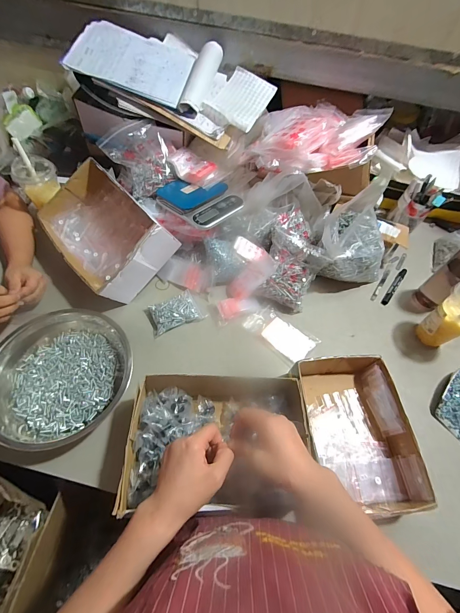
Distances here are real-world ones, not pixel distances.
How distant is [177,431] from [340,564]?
0.277 meters

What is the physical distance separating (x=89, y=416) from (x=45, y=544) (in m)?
0.238

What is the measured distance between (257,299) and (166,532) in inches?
18.34

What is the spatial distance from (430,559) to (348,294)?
19.94 inches

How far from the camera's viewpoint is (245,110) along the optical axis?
716 mm

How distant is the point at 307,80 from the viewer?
0.783 m

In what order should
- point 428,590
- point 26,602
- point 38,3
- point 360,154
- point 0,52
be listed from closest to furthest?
point 428,590 < point 26,602 < point 360,154 < point 38,3 < point 0,52

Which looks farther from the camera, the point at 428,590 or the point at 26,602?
the point at 26,602

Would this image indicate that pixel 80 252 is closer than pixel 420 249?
Yes

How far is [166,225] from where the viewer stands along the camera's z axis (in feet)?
2.263

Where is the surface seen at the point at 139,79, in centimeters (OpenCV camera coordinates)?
(-21.0, -53.0, 66.9)

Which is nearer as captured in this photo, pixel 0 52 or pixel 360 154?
pixel 360 154

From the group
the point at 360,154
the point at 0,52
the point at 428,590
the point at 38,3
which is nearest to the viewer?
the point at 428,590

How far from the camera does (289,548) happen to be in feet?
0.937

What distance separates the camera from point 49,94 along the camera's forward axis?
0.873 meters

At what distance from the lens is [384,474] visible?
19.88 inches

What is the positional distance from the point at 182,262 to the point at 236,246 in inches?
5.45

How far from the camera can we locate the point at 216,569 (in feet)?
0.863

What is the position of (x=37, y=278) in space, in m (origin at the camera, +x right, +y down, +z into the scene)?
(-0.412, -0.060, 0.612)

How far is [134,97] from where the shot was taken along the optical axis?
0.662 meters

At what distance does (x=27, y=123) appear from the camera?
851 millimetres

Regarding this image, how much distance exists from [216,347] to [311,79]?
0.761 meters

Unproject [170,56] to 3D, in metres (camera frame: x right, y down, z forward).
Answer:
(-0.151, -0.633, 0.726)
